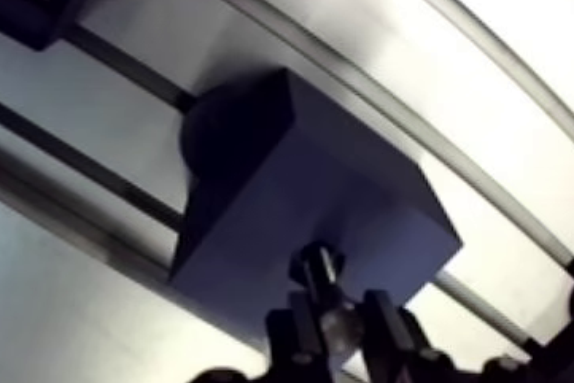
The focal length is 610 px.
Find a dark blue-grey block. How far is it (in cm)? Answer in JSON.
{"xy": [306, 180], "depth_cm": 19.0}
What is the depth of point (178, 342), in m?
0.30
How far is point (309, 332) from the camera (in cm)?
15.1
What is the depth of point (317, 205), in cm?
19.5
